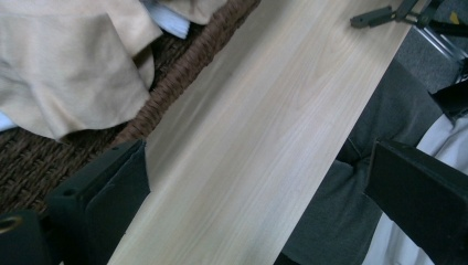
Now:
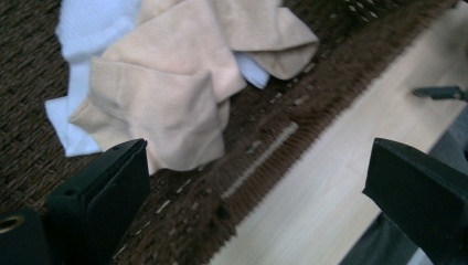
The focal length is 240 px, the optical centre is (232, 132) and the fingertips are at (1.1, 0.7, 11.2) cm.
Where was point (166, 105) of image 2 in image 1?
[59, 52]
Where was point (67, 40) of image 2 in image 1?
out of view
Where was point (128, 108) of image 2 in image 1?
[22, 65]
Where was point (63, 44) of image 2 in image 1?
out of view
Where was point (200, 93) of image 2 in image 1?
[98, 37]
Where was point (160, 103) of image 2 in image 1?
[52, 52]
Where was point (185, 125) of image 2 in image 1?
[92, 75]
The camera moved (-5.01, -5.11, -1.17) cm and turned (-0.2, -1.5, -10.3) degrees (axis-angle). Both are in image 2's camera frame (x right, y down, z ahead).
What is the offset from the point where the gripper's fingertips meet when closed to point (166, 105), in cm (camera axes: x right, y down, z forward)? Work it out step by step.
In image 1: (59, 52)
Lens distortion: small
Corrected for the turn = (59, 52) rotated by (0.2, 1.5, 10.3) degrees = (85, 24)
Shift in x = 85 − 166 = -81 px
Pixels from centre = 85 − 232 = -147 px
Depth = (focal length × move right − pixels from centre × move ahead) ÷ shift = (240 × (-5.01) − (-147) × (-1.17)) ÷ (-81) = (-1202.4 − 171.99) ÷ (-81) = -1374.39 ÷ (-81) = 17.0 cm
Right of the camera = (x − centre x) × depth ÷ focal length = (166 − 232) × 17.0 ÷ 240 = -4.7 cm
Down from the camera = (y − centre y) × depth ÷ focal length = (105 − 132) × 17.0 ÷ 240 = -1.9 cm
From the fingertips = (right, down, depth) − fingertips = (-4.7, -1.9, 17.0) − (1.1, 0.7, 11.2) = (-5.8, -2.6, 5.8) cm
Between the fingers? no
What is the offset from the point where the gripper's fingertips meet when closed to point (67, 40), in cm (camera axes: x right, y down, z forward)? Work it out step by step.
In image 1: out of view, so can't triangulate
Depth ≈ 18.2 cm
Right of the camera ≈ -12.7 cm
Down from the camera ≈ -7.1 cm
From the fingertips = (right, down, depth) − fingertips = (-12.7, -7.1, 18.2) − (1.1, 0.7, 11.2) = (-13.8, -7.8, 7.0) cm
Between the fingers? no
